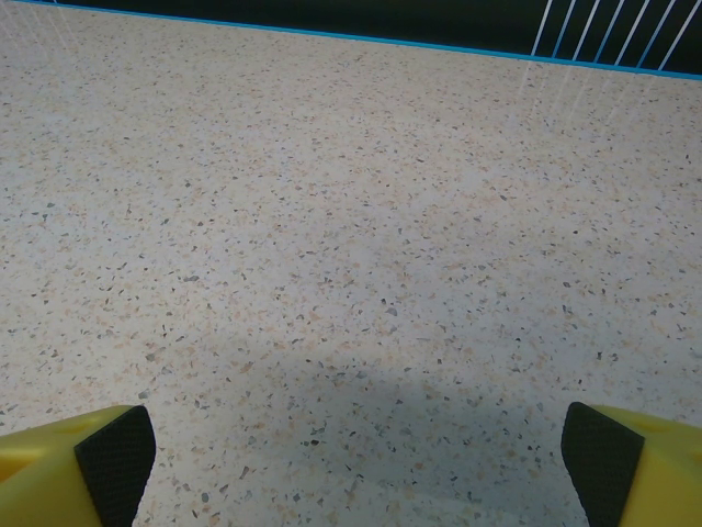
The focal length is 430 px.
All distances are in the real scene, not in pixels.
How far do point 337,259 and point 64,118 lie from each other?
0.238 meters

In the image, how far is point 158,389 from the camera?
180 mm

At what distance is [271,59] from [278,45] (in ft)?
0.087

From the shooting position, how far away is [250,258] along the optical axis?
22.5 centimetres

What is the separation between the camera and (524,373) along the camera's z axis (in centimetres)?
18.6

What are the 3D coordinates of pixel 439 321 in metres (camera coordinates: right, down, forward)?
(0.041, 0.025, 0.202)

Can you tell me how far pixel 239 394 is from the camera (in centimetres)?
17.9

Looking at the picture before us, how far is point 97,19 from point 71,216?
0.283m

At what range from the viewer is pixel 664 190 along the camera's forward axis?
263mm

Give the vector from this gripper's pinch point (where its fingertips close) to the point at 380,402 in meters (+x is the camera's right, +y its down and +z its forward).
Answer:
(0.010, 0.021, 0.084)

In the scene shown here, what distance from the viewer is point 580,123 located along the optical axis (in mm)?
308

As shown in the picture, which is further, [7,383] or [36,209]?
[36,209]

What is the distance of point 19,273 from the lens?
217 mm

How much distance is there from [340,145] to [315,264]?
0.338 ft

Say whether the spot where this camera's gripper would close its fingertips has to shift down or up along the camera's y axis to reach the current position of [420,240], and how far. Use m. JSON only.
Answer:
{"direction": "up", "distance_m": 0.049}

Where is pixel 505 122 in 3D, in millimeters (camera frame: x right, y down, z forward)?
(110, -105, 307)

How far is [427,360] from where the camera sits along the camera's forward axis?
0.622ft

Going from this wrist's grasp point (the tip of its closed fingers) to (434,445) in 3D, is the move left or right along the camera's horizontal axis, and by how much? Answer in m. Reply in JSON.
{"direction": "right", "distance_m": 0.031}

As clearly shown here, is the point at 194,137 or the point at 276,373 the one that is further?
the point at 194,137

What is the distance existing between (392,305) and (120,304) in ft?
0.430

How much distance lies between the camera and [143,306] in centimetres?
20.5

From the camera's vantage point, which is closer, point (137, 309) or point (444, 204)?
point (137, 309)

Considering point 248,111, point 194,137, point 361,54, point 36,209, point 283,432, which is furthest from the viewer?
point 361,54

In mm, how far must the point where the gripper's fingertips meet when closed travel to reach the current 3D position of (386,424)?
84

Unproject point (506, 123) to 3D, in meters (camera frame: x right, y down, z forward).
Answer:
(0.110, -0.104, 0.307)

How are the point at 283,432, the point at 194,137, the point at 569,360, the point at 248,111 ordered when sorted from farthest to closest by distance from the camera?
the point at 248,111 → the point at 194,137 → the point at 569,360 → the point at 283,432

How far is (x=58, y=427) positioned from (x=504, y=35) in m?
0.434
